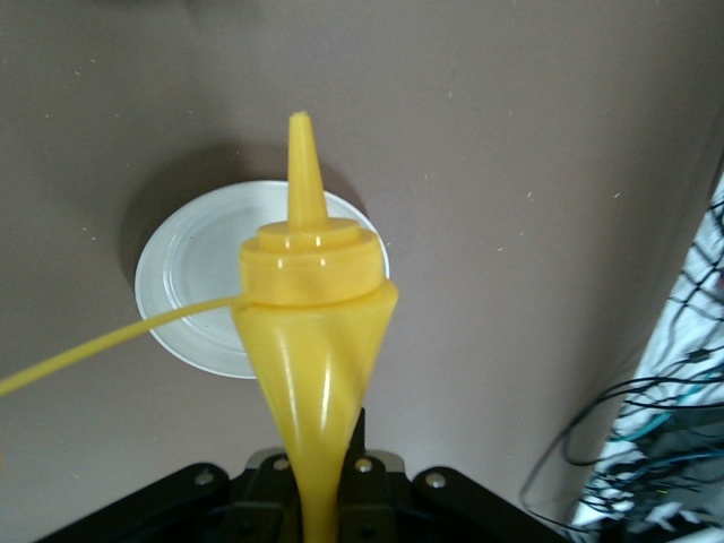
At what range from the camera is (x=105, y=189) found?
29.9 centimetres

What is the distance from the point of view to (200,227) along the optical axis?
322mm

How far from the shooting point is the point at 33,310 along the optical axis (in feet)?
1.114

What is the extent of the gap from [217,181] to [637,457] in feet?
2.437

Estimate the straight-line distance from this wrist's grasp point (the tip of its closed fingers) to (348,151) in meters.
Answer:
0.222

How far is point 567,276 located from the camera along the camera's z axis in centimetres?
46.7

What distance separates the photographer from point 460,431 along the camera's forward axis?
1.949ft

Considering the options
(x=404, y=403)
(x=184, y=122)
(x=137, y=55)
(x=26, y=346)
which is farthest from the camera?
(x=404, y=403)

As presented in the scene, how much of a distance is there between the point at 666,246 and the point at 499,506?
49.0cm

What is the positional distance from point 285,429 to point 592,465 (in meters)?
0.821

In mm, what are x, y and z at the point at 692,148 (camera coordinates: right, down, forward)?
(309, -118, 409)

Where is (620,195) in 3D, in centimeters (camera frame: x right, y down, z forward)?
(24.7, -7.5, 41.9)

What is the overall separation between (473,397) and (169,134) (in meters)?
0.452

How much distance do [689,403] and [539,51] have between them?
0.600 metres

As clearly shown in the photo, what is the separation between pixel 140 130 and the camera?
284mm

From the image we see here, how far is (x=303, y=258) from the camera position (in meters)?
0.090

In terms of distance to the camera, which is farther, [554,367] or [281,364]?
[554,367]

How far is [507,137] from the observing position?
0.354 m

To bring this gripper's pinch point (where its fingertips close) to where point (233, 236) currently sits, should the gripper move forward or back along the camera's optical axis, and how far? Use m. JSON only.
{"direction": "forward", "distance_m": 0.173}

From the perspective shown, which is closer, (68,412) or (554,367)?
(68,412)

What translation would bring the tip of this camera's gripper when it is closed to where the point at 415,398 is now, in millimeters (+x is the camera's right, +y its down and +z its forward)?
(72, 91, 362)

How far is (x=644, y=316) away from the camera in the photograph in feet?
1.788

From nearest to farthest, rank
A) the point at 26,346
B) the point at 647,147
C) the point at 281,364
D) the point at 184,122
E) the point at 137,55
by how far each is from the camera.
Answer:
the point at 281,364, the point at 137,55, the point at 184,122, the point at 26,346, the point at 647,147

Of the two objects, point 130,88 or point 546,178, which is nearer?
point 130,88

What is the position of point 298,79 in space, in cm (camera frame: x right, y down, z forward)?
(-4.4, -12.9, 29.0)

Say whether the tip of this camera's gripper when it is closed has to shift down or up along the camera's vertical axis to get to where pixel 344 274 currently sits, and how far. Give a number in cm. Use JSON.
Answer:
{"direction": "up", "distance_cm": 6.0}

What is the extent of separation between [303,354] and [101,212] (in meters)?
0.283
